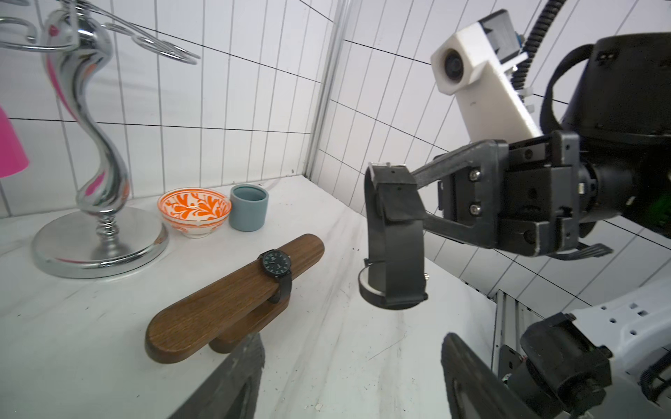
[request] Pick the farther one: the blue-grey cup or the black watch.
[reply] The blue-grey cup, by depth.
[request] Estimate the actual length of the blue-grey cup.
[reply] Roughly 9.8 cm at its longest.
